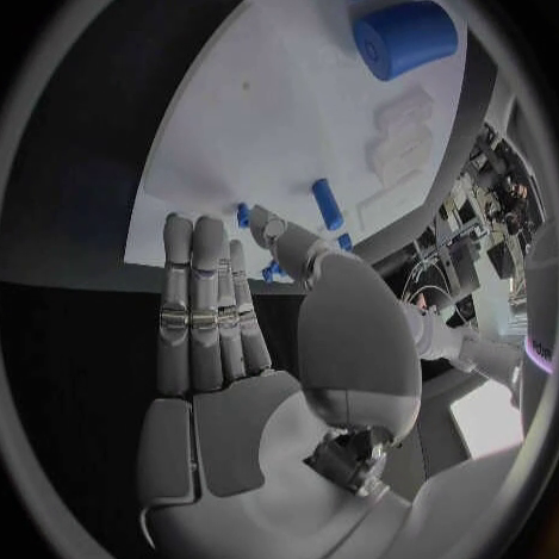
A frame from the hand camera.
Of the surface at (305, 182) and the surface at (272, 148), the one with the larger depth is the surface at (305, 182).
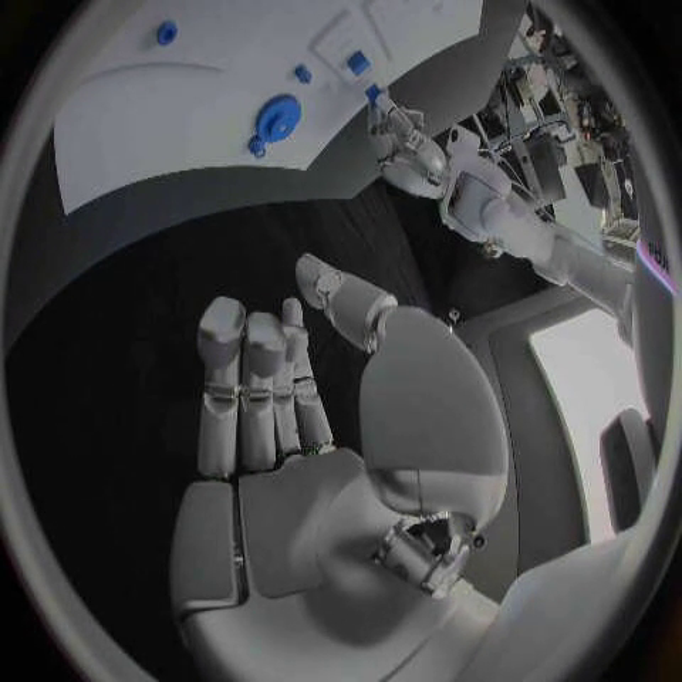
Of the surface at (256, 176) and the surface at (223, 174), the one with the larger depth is the surface at (256, 176).
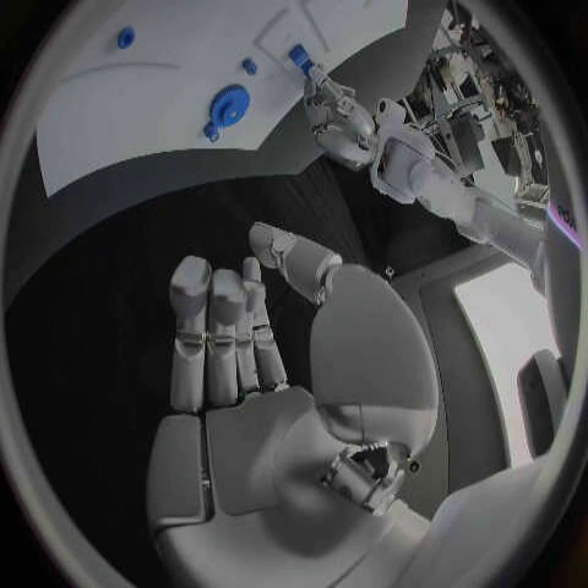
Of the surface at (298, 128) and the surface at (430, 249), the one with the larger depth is the surface at (430, 249).
